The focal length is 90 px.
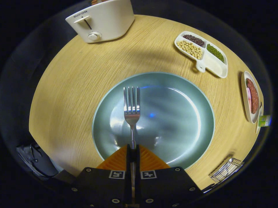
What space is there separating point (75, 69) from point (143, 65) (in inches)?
7.08

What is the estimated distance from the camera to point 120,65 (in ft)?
0.63

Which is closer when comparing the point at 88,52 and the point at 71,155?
the point at 71,155

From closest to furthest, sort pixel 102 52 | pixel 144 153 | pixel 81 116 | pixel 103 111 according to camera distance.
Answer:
pixel 144 153, pixel 103 111, pixel 81 116, pixel 102 52

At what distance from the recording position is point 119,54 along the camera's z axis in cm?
19.7

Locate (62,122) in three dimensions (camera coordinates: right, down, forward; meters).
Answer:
(-0.198, 0.052, 0.182)

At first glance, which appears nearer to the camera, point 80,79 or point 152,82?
point 152,82

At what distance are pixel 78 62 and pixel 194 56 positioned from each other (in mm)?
307

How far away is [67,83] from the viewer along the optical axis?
0.632 ft

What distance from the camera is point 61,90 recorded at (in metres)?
0.19

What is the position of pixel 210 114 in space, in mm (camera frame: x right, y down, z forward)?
(133, 20, 137)

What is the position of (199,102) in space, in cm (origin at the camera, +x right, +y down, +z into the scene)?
(11.2, -0.3, 15.2)

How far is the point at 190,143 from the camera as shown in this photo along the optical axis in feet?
0.50

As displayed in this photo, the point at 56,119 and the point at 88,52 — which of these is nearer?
the point at 56,119

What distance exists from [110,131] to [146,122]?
68 millimetres

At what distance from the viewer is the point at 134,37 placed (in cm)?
20.6

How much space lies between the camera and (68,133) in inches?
6.97

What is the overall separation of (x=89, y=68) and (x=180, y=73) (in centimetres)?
21.1

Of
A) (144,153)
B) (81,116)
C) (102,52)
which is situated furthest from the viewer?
(102,52)

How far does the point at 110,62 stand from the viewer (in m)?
0.19

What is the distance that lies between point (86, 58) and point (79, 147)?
0.27 m

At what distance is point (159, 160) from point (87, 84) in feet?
0.70

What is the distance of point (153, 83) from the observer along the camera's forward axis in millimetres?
161
